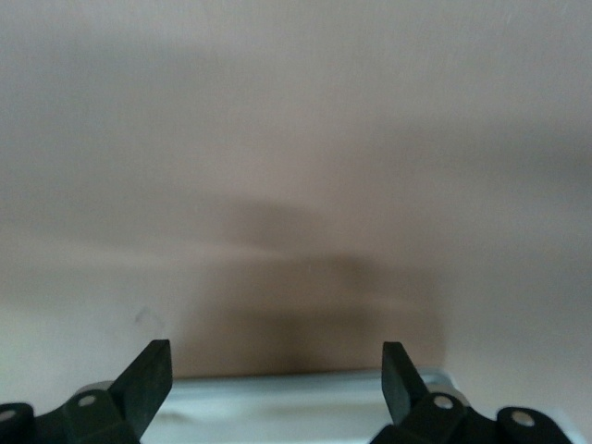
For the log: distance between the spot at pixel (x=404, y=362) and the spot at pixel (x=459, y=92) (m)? about 0.170 meters
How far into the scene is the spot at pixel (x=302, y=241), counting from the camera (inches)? about 10.7 inches
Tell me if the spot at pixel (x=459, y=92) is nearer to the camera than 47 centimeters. yes
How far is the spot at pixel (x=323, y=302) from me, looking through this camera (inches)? about 11.6 inches
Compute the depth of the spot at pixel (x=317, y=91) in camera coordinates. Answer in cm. about 22.4 centimeters
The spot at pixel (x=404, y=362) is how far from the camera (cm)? about 13.2 centimeters
